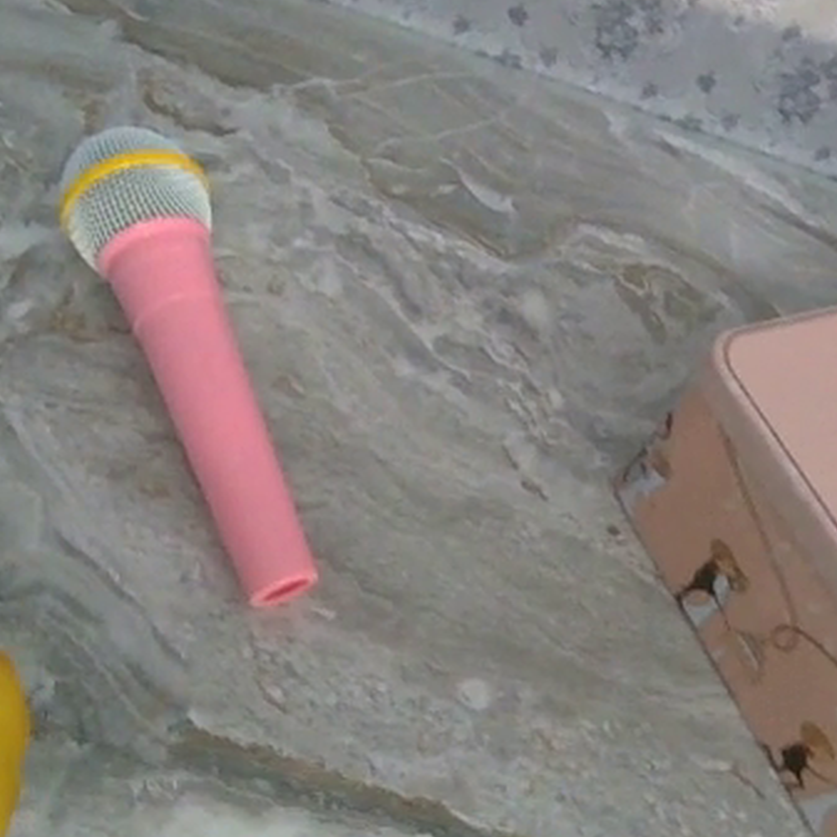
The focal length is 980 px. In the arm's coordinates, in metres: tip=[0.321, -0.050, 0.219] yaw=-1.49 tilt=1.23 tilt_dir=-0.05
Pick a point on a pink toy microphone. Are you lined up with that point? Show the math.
Pink toy microphone: at (185, 371)
Spot straight below the gripper: below the image
Gap right in the image ≈ -0.049 m
Gap up in the image ≈ 0.168 m
Image right, in the arm's axes = (cos(yaw), sin(yaw)) = (cos(-1.49), sin(-1.49)) = (0.081, -0.997)
Image up, in the arm's axes = (-sin(yaw), cos(yaw)) = (0.997, 0.081)
Move = gap right × image right + gap up × image up = -0.049 × (0.081, -0.997) + 0.168 × (0.997, 0.081) = (0.164, 0.062) m
Goal = tip + move = (0.321, -0.050) + (0.164, 0.062) = (0.485, 0.012) m
Length of the move = √(0.164² + 0.062²) = 0.175 m
Lined up (within 0.02 m)? 0.175 ≥ 0.02, so no
